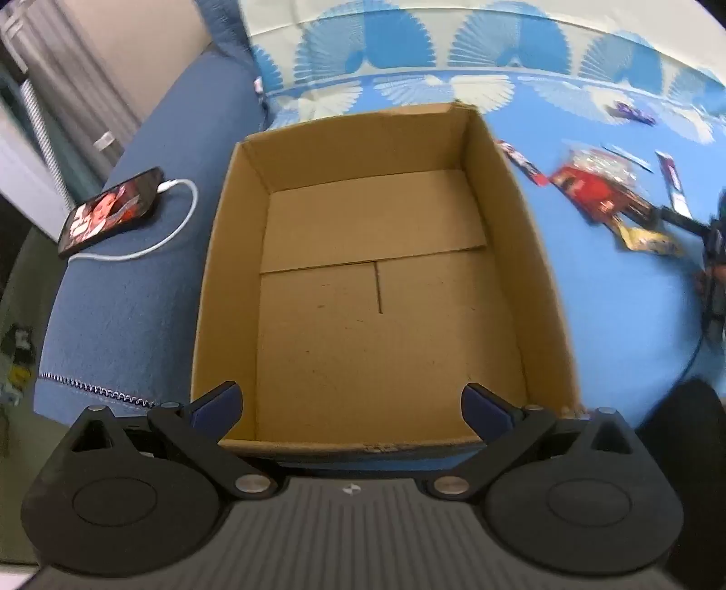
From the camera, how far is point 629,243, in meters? 0.341
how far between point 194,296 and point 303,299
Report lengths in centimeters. 12.1
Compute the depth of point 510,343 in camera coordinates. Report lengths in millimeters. 311
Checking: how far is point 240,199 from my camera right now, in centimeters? 36.1
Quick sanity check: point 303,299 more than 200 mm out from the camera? Yes
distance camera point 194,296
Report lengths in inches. 12.7
